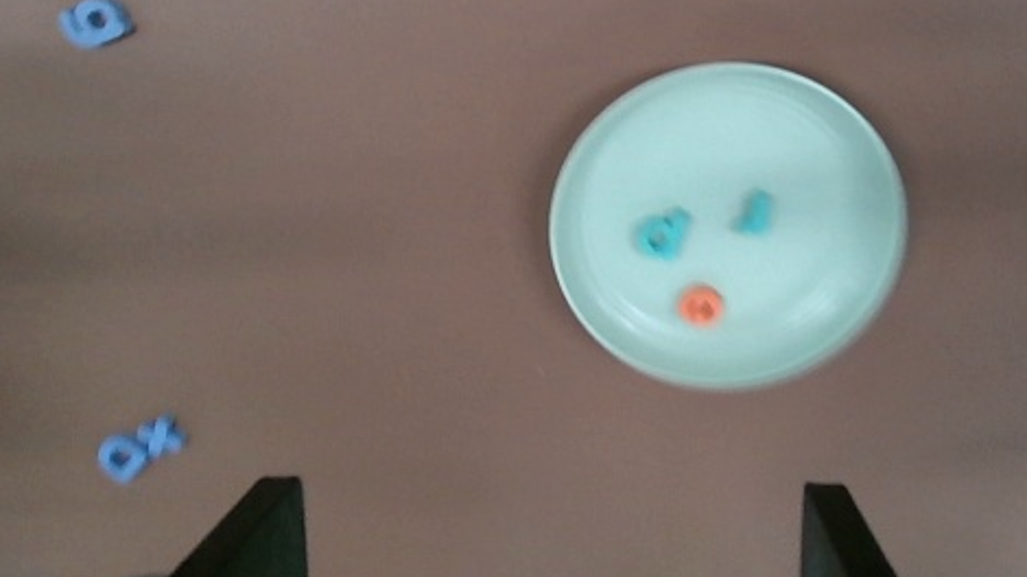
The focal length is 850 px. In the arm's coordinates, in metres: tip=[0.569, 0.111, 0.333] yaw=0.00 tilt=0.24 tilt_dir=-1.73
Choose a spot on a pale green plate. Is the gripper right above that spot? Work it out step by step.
Pale green plate: pixel (715, 134)
Going straight down, the gripper lands at: (612, 107)
Gap right in the picture ≈ 0.057 m
Gap up in the picture ≈ -0.021 m
Picture right, in the arm's axes = (cos(yaw), sin(yaw)) = (cos(0.00), sin(0.00)) = (1.000, 0.000)
Picture up, in the arm's axes = (-sin(yaw), cos(yaw)) = (0.000, 1.000)
Move = gap right × picture right + gap up × picture up = 0.057 × (1.000, 0.000) + (-0.021) × (0.000, 1.000) = (0.057, -0.021) m
New position = tip + move = (0.569, 0.111) + (0.057, -0.021) = (0.626, 0.090) m
Distance to move = √(0.057² + (-0.021)²) = 0.061 m
Lined up (within 0.02 m)? 0.061 ≥ 0.02, so no
